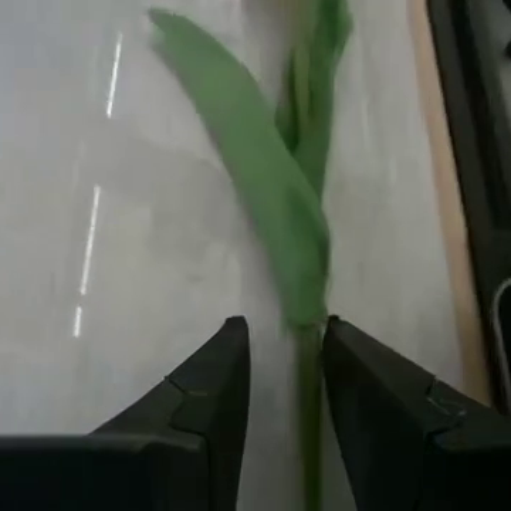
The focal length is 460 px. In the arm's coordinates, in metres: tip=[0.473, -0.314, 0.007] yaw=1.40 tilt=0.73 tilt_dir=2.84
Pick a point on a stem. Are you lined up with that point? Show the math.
Stem: pixel (305, 376)
Spot straight below the gripper: (285, 342)
Offset right in the image ≈ 0.004 m
Offset up in the image ≈ -0.008 m
Image right, in the arm's axes = (cos(yaw), sin(yaw)) = (cos(1.40), sin(1.40)) = (0.170, 0.985)
Image up, in the arm's axes = (-sin(yaw), cos(yaw)) = (-0.985, 0.170)
Move = offset right · image right + offset up · image up = 0.004 · (0.170, 0.985) + (-0.008) · (-0.985, 0.170) = (0.009, 0.003) m
New position = tip + move = (0.473, -0.314) + (0.009, 0.003) = (0.482, -0.311) m
Length of the move = √(0.009² + 0.003²) = 0.009 m
Lined up (within 0.02 m)? 0.009 < 0.02, so yes
